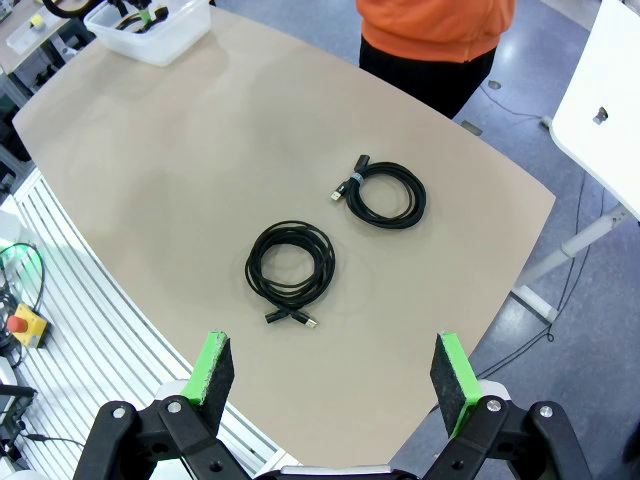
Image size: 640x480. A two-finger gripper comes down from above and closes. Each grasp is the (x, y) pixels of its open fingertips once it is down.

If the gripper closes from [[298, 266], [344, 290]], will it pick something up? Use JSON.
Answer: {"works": true}

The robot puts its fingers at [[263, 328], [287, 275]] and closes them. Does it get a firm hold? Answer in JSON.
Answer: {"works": true}

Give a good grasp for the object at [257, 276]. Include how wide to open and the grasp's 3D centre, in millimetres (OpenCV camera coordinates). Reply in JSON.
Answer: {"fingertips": [[291, 269], [339, 298]], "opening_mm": 81, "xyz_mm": [-8, 51, 515]}

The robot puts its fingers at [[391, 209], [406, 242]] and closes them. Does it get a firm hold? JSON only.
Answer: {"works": true}

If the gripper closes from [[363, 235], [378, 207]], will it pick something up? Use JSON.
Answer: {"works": true}

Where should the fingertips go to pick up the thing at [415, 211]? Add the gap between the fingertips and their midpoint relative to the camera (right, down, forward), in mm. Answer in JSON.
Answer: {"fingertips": [[381, 235], [392, 213]], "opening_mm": 41, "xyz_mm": [100, -36, 540]}

